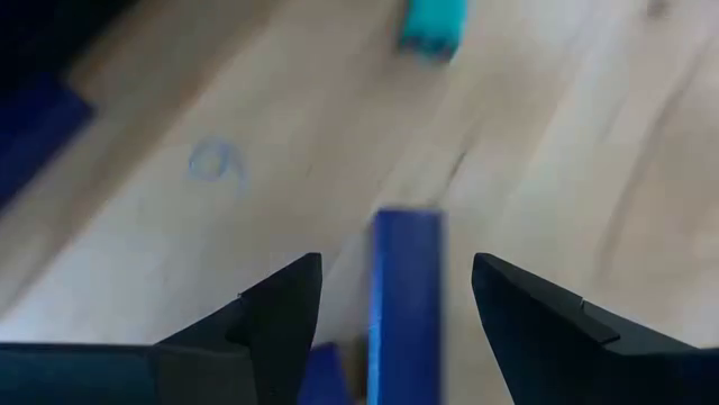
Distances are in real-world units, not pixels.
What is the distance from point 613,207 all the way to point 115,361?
189 millimetres

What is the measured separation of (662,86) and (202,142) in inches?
8.66

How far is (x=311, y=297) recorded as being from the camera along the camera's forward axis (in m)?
0.084

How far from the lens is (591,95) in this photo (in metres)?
0.176

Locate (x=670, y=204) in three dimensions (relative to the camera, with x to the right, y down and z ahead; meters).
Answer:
(0.140, -0.001, 0.163)

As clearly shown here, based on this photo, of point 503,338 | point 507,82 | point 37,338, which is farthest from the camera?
point 507,82

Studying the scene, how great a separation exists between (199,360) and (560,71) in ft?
0.651

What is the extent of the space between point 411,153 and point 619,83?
113 mm

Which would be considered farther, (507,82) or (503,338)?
(507,82)

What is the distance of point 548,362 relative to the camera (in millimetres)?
67

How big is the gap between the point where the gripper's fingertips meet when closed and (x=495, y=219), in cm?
6.9

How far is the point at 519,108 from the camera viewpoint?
172 millimetres

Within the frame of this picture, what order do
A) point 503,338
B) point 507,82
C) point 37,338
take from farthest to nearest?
1. point 507,82
2. point 37,338
3. point 503,338

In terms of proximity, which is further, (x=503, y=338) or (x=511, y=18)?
(x=511, y=18)

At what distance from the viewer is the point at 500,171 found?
0.164 m

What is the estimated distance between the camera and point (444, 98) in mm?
169

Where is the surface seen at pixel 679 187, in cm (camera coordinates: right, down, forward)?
(14.6, -0.9, 16.5)

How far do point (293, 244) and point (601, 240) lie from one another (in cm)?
13.4

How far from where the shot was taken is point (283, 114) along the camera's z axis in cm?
16.0

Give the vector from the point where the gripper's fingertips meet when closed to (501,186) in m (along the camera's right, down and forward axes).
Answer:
(0.052, -0.028, 0.053)

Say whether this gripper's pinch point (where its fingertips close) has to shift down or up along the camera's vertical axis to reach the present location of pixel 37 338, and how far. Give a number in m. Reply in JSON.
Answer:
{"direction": "down", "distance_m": 0.029}

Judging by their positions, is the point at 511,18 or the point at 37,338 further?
the point at 511,18

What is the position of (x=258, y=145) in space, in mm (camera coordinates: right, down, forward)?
(-44, -26, 156)

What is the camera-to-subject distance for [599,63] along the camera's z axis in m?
0.180

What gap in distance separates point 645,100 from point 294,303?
0.649ft

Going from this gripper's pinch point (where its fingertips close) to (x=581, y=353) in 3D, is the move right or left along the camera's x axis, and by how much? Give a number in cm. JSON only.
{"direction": "right", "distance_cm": 2.6}

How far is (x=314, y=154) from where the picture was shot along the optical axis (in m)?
0.158
